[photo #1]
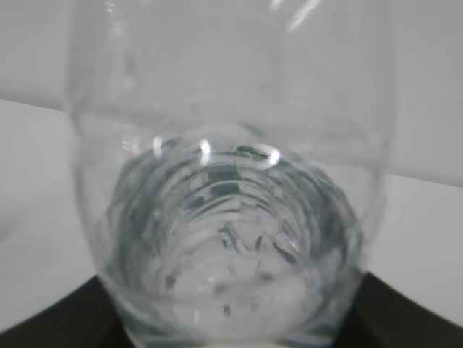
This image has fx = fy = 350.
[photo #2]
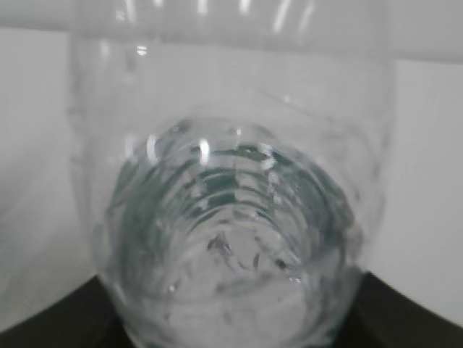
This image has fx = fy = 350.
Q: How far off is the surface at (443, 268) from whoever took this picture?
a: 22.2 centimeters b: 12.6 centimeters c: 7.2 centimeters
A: a
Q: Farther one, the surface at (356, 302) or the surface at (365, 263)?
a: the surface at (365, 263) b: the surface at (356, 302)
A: a
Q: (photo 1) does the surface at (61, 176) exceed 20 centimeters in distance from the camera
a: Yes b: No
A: a
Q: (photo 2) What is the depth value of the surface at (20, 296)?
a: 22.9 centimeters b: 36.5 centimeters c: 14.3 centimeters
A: a
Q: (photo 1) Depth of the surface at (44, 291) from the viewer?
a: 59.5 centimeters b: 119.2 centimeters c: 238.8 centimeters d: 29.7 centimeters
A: d
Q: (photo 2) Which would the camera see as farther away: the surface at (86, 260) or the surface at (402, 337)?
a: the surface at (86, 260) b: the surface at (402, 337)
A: a
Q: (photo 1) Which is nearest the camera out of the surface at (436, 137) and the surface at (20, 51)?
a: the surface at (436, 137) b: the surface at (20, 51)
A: a
